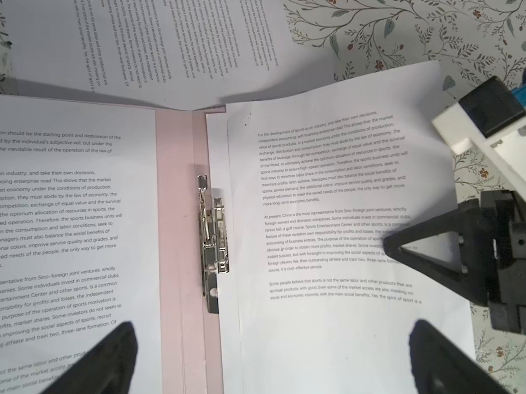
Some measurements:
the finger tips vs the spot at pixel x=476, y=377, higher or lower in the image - higher
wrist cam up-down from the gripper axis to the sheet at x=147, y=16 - up: 0.100 m
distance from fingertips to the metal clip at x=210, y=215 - 0.210 m
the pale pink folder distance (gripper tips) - 0.214 m
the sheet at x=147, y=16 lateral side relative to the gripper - left
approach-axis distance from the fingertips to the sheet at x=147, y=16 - 0.293 m
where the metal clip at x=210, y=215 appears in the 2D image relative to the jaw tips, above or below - above
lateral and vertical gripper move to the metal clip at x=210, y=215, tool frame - left: 0.062 m; down: 0.076 m
